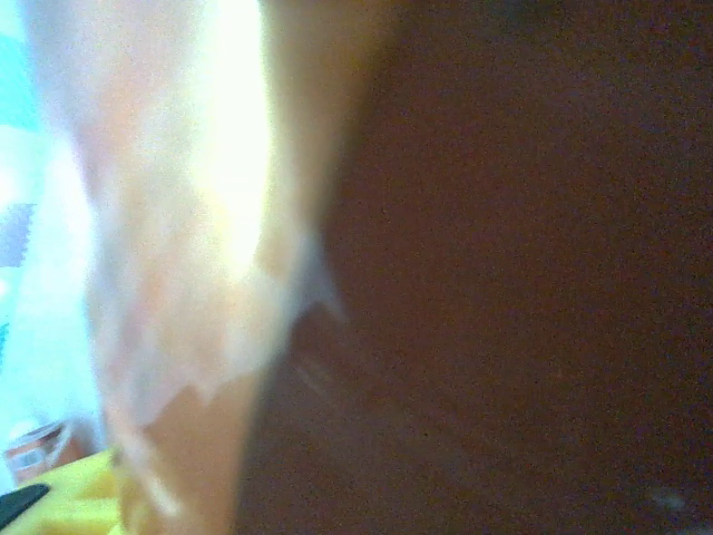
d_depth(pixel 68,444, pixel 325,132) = 7.1 inches.
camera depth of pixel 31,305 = 20.2 inches.
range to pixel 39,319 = 19.9 inches.
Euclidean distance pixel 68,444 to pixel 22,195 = 11.3 inches.
